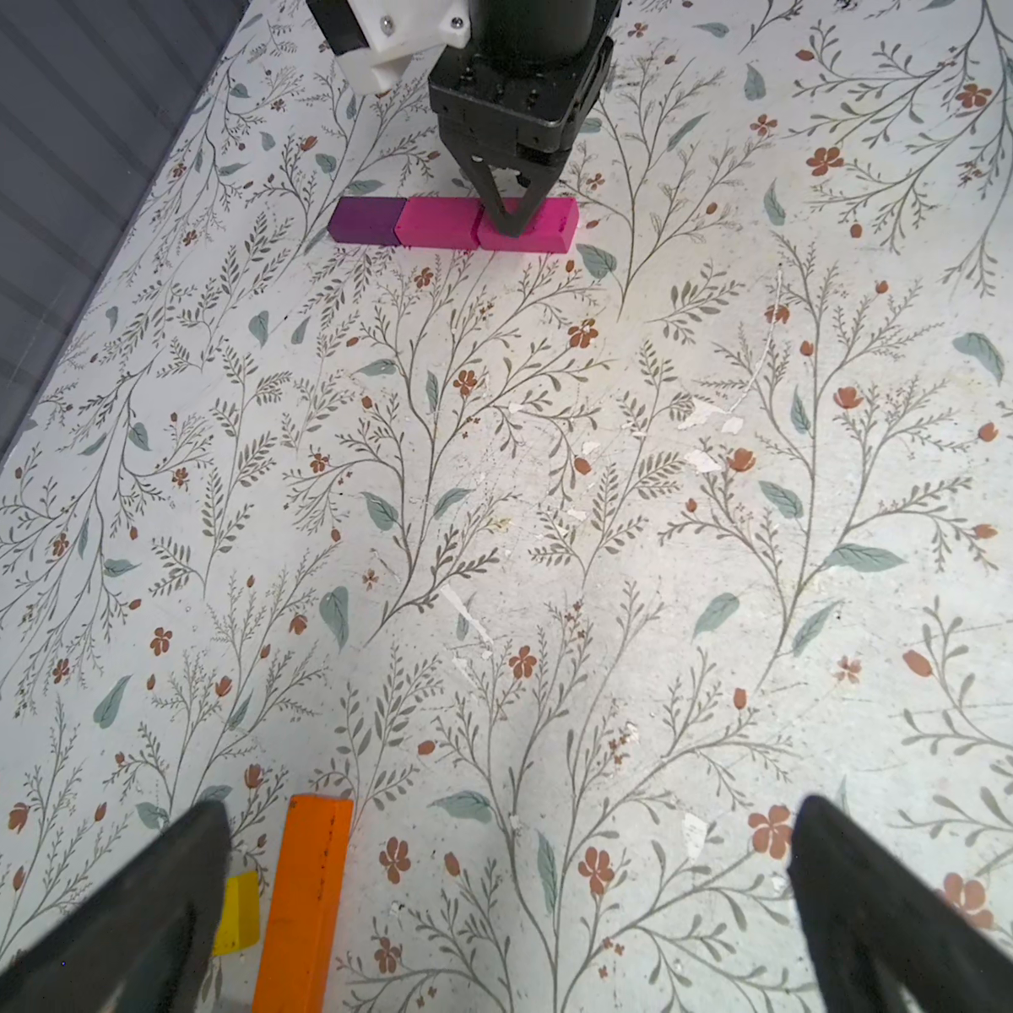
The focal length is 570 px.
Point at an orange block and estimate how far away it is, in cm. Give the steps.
Location: (295, 965)
Edge pixels: (272, 901), (337, 912)
Size in the image = √((337 − 272)² + (912 − 901)²) = 66 px
Physical size ≈ 3.1 cm
Distance = focal length × physical size ÷ size in the image = 570 × 3.1 ÷ 66 = 26.8 cm
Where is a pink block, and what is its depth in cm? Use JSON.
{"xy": [441, 219], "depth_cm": 37.8}
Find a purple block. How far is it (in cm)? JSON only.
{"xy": [367, 216], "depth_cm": 40.1}
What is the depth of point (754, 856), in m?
0.227
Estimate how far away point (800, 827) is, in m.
0.092
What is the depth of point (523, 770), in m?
0.264
